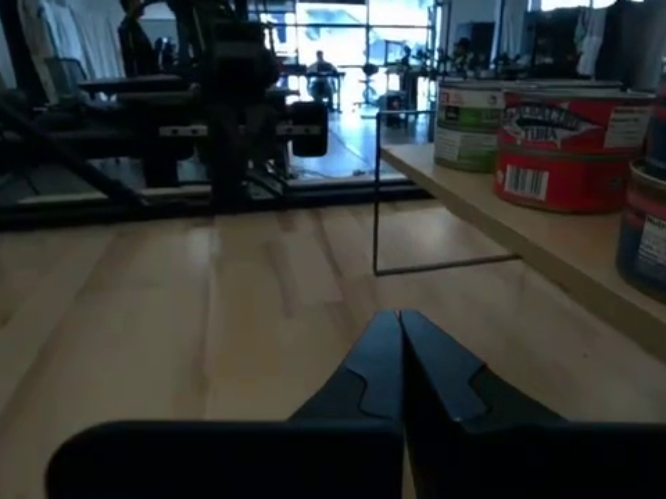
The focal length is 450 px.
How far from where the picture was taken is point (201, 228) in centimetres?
67.6

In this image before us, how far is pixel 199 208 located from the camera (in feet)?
2.375

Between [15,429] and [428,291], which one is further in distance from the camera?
[428,291]

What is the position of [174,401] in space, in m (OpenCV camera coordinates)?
(-0.116, 0.112, 0.334)

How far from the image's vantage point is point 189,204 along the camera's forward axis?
2.365 ft

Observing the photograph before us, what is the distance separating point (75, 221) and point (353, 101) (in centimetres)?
451.0

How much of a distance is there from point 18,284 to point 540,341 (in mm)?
551

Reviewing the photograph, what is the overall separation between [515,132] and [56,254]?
575mm

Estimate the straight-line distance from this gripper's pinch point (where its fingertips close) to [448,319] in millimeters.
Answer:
335

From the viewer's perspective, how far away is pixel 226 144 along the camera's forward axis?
1.512 ft

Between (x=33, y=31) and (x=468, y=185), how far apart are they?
4.310 m

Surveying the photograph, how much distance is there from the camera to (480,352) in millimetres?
377

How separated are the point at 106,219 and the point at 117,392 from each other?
0.440 m

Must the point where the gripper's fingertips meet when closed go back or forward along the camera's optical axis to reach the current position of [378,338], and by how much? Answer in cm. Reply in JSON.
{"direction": "back", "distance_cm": 2.2}

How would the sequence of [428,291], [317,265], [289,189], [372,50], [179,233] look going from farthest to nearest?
[372,50] → [289,189] → [179,233] → [317,265] → [428,291]

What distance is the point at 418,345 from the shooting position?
0.272 feet

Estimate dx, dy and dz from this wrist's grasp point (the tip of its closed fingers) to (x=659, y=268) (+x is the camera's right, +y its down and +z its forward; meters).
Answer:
(0.105, -0.012, 0.051)

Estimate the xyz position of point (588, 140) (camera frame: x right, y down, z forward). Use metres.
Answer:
(0.141, -0.060, 0.241)

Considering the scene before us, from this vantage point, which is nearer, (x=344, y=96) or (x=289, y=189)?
(x=289, y=189)

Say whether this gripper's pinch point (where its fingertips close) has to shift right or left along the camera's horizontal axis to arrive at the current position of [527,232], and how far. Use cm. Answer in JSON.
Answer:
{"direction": "right", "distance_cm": 8.8}

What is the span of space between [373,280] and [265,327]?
0.464 ft

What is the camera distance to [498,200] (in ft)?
0.942

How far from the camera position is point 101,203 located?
73.9 centimetres

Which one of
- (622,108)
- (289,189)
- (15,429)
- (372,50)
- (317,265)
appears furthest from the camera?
(372,50)

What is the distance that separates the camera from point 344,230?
64.9 cm

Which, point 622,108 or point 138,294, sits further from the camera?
point 138,294

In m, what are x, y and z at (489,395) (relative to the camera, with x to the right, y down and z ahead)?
(0.023, 0.021, 0.064)
